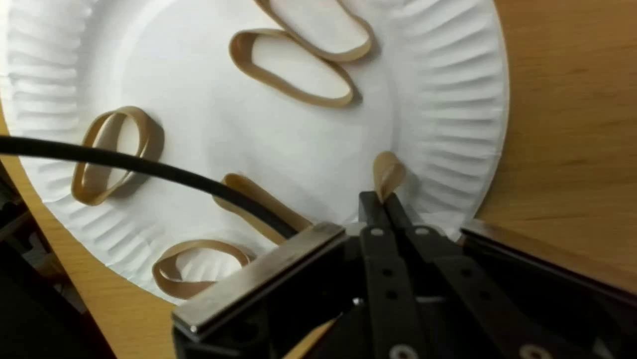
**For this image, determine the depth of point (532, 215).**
193mm

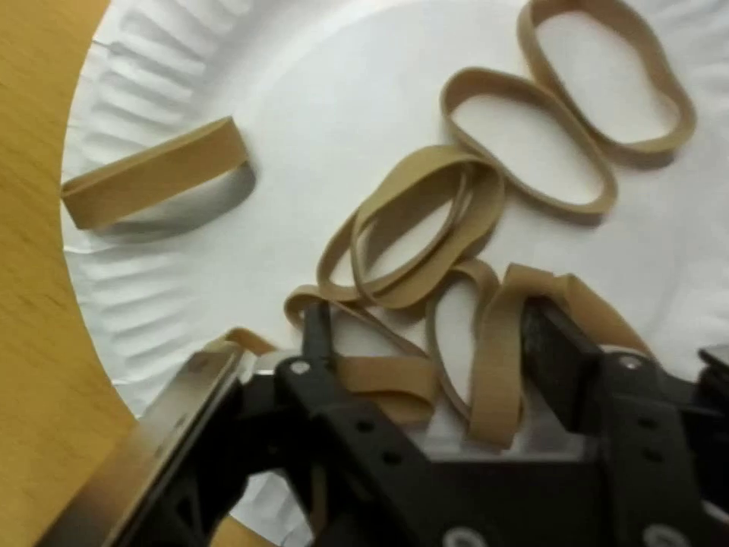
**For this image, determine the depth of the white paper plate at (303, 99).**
160mm

